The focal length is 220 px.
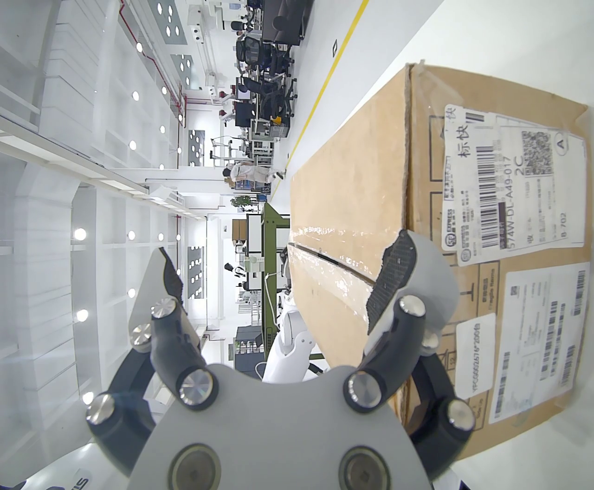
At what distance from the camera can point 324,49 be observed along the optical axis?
2.285 metres

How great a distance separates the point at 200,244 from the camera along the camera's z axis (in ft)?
21.344

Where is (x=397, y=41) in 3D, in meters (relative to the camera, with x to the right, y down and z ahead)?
(0.621, -1.101, 1.185)

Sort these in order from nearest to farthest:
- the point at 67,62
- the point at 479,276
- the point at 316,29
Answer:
the point at 479,276 < the point at 316,29 < the point at 67,62

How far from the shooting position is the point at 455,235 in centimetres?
10.8

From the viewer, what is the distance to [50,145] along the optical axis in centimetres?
300.6

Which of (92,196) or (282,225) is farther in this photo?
(92,196)

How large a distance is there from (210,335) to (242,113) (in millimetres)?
5780

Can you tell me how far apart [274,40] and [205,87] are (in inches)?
149.83

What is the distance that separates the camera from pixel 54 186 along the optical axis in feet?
11.531

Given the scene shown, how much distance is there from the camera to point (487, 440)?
114mm

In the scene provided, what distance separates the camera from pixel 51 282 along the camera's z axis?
341.8 centimetres

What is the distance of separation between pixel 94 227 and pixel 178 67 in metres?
4.673

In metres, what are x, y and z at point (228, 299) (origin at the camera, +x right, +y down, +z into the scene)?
(-1.770, 1.886, 6.317)

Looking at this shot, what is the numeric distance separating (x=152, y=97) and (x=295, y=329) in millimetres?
6932

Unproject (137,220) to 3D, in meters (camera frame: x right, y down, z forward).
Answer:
(-3.758, -0.341, 5.357)

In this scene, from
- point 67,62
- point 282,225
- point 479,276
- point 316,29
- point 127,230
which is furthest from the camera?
point 127,230

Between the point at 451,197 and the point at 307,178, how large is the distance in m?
0.174

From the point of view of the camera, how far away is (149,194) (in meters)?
5.240

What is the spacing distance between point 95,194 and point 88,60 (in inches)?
91.42

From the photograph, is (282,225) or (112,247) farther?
(112,247)

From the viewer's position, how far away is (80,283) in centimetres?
399.6

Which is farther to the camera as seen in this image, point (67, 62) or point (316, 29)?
point (67, 62)
